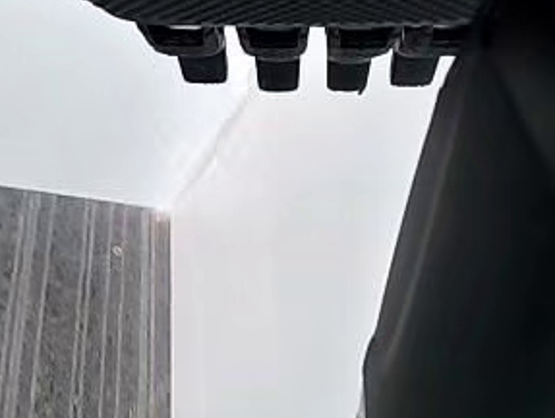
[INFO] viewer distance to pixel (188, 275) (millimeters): 666
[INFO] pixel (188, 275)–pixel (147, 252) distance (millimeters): 86
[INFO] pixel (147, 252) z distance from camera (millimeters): 726
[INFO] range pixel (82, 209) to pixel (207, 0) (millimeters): 677
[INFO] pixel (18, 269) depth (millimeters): 650
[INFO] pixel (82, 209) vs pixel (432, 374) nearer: pixel (432, 374)
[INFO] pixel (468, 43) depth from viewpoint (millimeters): 57
